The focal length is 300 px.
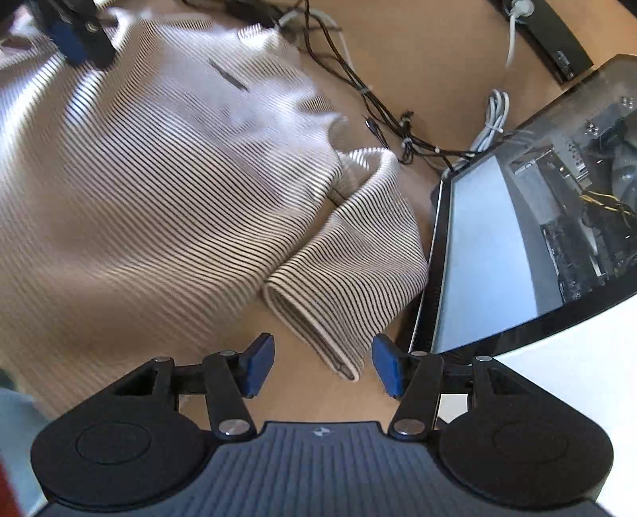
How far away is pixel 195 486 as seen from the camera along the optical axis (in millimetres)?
40

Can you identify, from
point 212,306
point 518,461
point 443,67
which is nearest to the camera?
point 518,461

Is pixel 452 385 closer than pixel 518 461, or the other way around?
pixel 518 461

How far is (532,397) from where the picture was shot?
0.199 ft

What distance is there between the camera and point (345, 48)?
32.8 centimetres

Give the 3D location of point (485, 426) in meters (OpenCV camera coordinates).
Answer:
(0.036, 0.034, 0.054)

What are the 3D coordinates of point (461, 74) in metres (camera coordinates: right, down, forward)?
(0.171, -0.256, 0.288)

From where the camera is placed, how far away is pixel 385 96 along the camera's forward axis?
34.9 cm

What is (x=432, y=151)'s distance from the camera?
344 millimetres

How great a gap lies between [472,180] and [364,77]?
0.216 meters

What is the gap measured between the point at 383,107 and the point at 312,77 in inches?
4.13

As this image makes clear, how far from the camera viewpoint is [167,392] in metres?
0.065

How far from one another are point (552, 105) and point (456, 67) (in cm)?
13.9

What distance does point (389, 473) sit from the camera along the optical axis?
0.046m

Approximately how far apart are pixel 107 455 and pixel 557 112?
15.04 inches

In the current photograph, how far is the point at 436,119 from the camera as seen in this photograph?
33.8 cm

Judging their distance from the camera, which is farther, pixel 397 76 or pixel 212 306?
pixel 397 76

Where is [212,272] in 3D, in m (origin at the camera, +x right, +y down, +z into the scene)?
(-0.054, -0.001, 0.131)

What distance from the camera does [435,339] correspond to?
0.173 metres

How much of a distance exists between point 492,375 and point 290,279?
10.9 cm

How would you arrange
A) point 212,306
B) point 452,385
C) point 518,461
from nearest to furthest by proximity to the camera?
point 518,461, point 452,385, point 212,306

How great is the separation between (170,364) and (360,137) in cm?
29.1

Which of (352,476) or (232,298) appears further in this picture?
(232,298)
